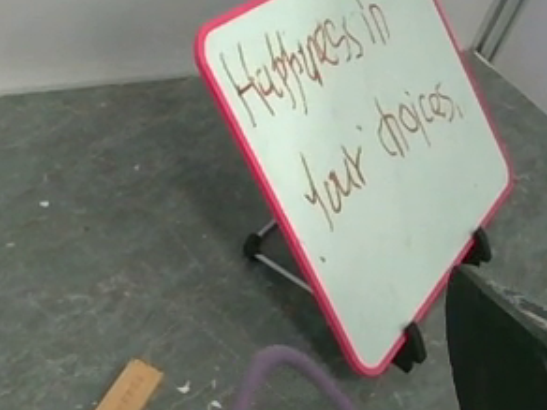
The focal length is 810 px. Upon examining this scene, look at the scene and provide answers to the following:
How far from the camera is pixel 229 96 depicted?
0.538 meters

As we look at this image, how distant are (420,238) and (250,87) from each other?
21.0cm

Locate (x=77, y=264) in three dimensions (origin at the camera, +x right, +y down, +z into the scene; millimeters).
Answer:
(-153, 47, 624)

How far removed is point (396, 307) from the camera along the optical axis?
2.062ft

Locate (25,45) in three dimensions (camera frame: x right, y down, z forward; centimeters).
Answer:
(-24.0, -15.4, 76.2)

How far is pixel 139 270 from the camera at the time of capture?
63.8 centimetres

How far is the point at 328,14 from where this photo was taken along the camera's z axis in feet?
2.126

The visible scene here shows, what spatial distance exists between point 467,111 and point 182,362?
1.245ft

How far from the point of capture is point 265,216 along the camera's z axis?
727mm

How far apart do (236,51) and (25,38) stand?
298 mm

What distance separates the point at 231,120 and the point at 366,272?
0.160m

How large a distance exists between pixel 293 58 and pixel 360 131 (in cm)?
8.6

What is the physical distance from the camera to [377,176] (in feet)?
2.129

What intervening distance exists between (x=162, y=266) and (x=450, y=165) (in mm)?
277

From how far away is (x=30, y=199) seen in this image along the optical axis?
2.171 ft

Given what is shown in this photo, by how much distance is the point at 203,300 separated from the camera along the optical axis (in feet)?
2.082

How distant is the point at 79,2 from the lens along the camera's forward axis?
0.760 meters

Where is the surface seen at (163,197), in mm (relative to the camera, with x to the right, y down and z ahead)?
(-98, -7, 710)
